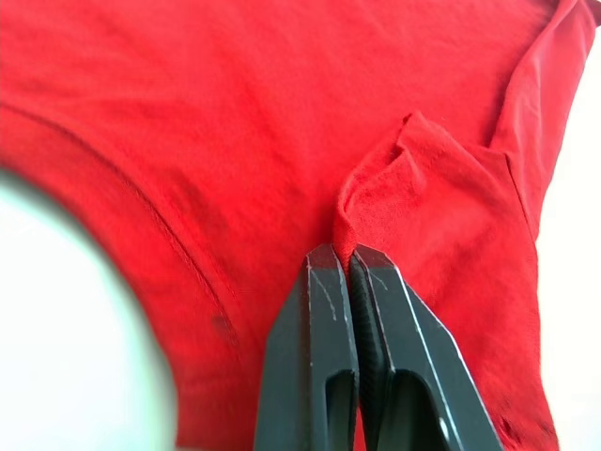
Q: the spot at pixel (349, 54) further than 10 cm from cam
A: Yep
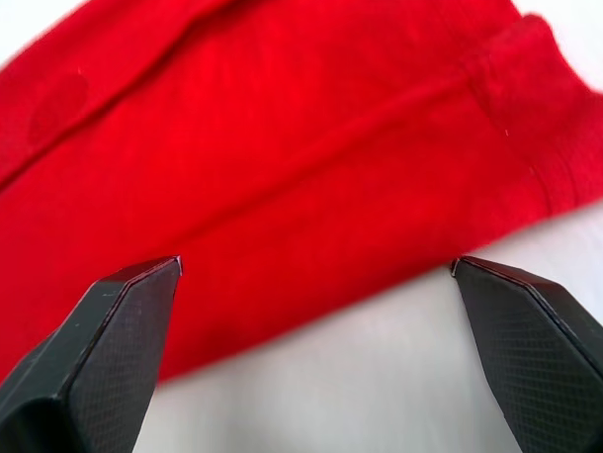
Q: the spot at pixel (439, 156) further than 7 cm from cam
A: Yep
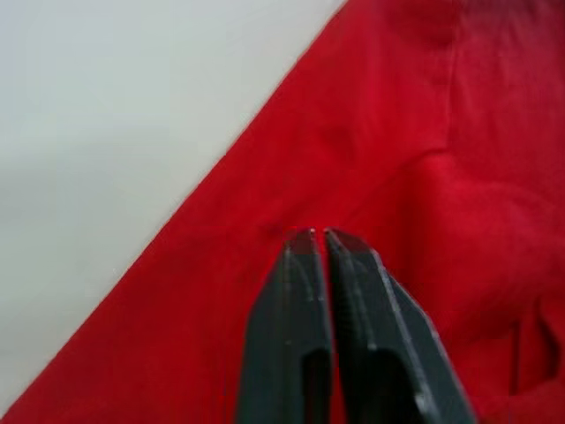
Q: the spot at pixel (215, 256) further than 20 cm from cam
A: Nope
